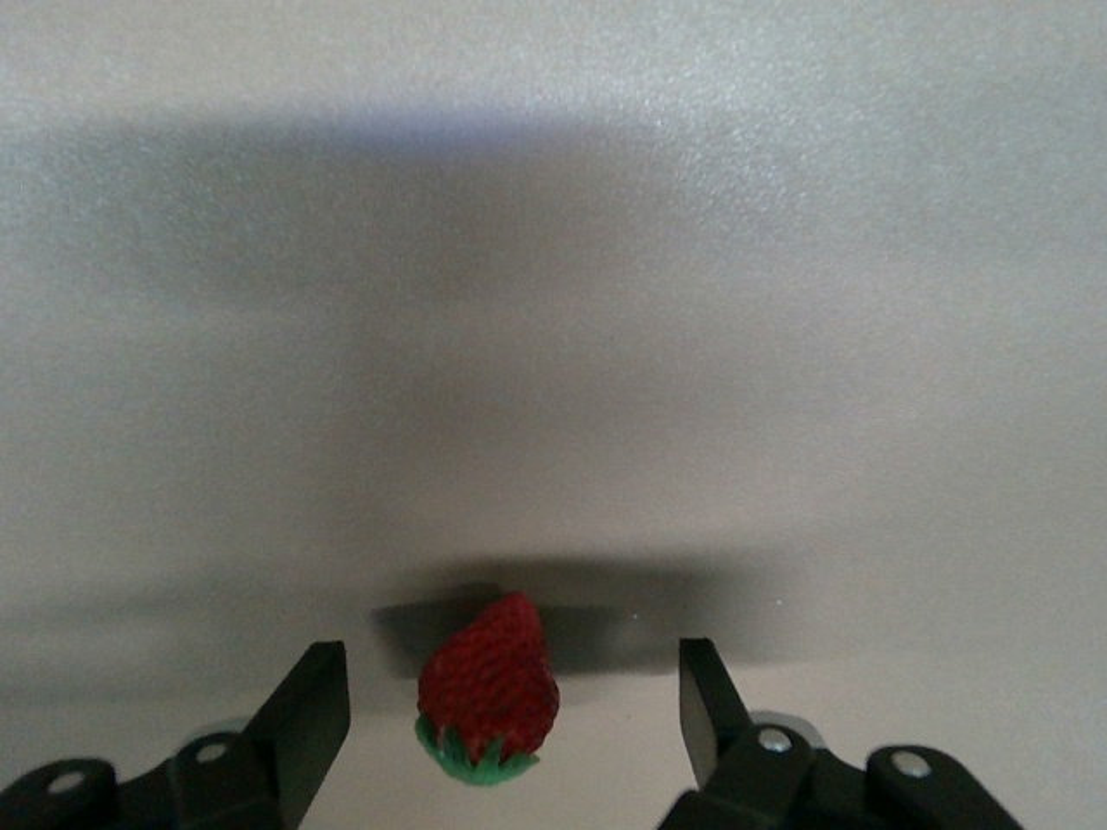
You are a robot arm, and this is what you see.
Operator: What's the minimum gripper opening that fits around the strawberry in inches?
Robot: Around 1.2 in
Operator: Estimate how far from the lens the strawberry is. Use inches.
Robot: Around 5.3 in
